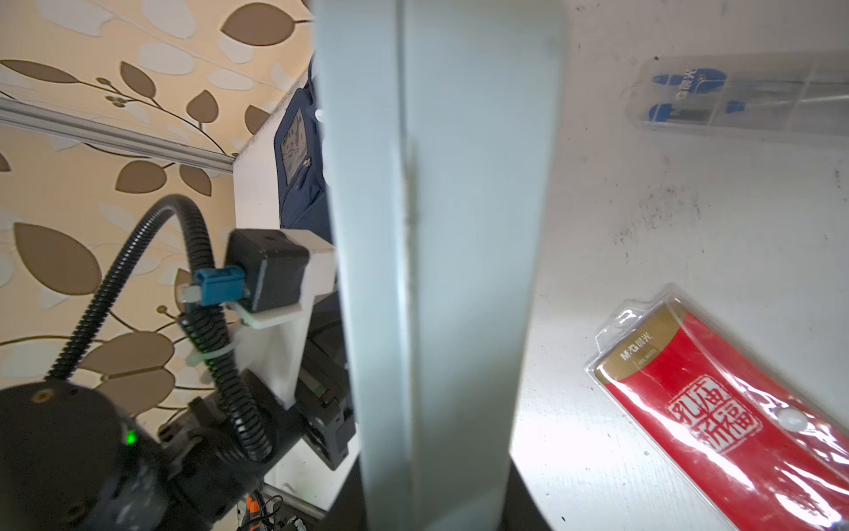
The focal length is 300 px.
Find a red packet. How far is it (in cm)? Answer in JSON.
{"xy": [762, 454], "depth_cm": 18.1}
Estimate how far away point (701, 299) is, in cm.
20.2
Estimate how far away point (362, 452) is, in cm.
6.5
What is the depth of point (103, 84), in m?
0.546
